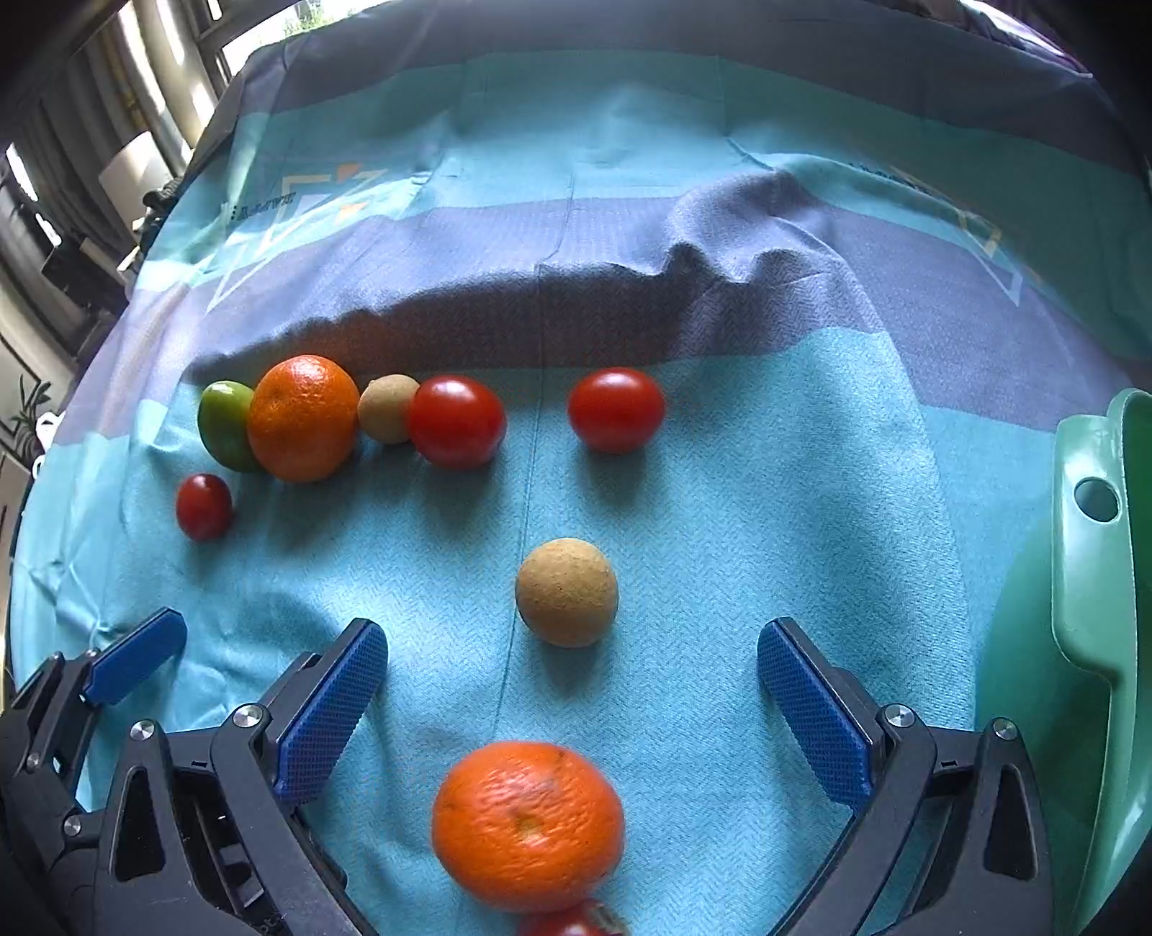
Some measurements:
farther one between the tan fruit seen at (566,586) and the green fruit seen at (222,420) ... the green fruit
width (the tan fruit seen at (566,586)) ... 2.5 cm
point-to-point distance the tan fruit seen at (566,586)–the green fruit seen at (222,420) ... 14.5 cm
